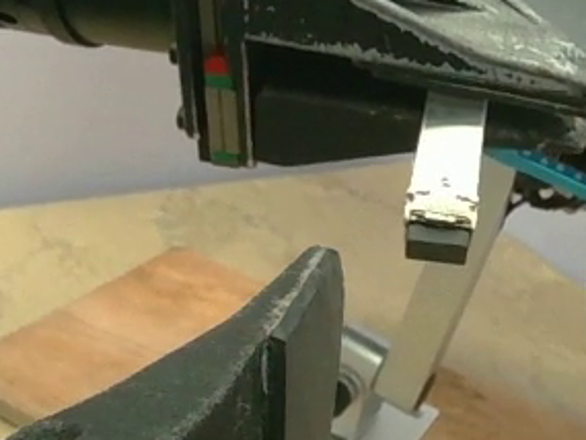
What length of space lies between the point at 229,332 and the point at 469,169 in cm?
7.8

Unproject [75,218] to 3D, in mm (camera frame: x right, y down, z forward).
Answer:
(-179, -2, 808)

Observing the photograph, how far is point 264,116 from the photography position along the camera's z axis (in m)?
0.216

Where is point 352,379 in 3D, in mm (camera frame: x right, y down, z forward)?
(38, 97, 555)

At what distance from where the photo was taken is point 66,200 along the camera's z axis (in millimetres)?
869

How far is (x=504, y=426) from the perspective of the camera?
614mm

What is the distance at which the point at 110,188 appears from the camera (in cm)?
88.6

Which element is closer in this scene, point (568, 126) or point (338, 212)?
point (568, 126)

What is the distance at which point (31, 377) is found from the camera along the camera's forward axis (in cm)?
60.5

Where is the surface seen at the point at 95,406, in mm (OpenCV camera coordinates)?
(-19, 18, 95)

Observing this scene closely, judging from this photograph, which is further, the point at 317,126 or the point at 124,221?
the point at 124,221

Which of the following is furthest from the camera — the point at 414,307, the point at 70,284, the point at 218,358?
the point at 70,284

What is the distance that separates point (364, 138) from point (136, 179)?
70.2 centimetres

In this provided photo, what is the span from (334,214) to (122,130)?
21.0 cm

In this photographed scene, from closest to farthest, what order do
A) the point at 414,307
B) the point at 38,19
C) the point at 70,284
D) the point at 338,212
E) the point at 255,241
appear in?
1. the point at 38,19
2. the point at 414,307
3. the point at 70,284
4. the point at 255,241
5. the point at 338,212

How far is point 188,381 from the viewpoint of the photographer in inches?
3.89

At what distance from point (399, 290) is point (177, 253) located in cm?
18.7

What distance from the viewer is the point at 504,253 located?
86.7 centimetres

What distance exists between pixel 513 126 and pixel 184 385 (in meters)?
0.125

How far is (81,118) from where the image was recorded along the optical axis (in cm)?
83.6

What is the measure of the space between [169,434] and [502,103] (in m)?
0.138

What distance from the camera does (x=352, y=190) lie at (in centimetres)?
93.9

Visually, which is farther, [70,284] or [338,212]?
[338,212]
